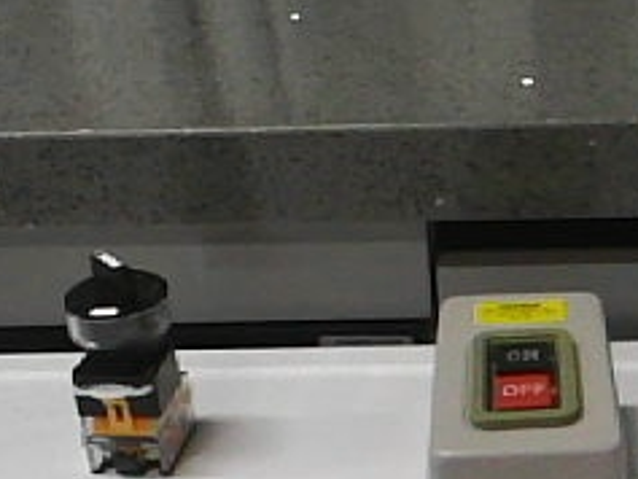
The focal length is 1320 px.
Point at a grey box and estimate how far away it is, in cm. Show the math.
Position in the image: (528, 437)
Endpoints: (432, 438), (625, 438)
Apparent size = 625 - 432 = 193 px
Actual size: about 5.6 cm
Distance = focal length * actual size / apparent size = 1320 * 5.6 / 193 = 38.3 cm
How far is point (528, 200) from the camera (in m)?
0.502
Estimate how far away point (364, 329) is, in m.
0.553
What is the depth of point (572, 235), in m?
0.527
